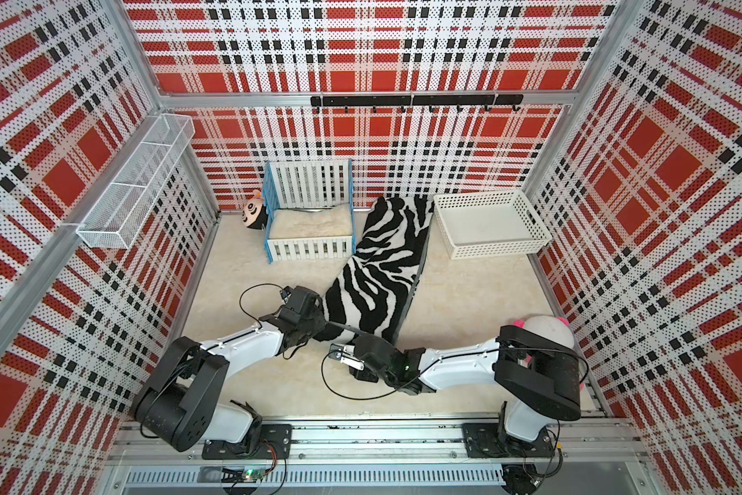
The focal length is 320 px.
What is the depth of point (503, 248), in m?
1.060
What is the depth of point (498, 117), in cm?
98.6
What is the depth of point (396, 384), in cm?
65.1
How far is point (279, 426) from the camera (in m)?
0.767
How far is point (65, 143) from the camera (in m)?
0.635
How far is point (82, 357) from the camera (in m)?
0.671
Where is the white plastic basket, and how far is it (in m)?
(511, 229), 1.182 m
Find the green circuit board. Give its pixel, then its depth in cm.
(229, 475), 73.5 cm
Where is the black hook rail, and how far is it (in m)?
(489, 101), 0.899 m
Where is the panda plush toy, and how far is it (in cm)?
(254, 214), 111.2 cm
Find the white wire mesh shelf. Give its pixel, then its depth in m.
(142, 187), 0.710 m
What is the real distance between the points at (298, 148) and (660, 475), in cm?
125.6
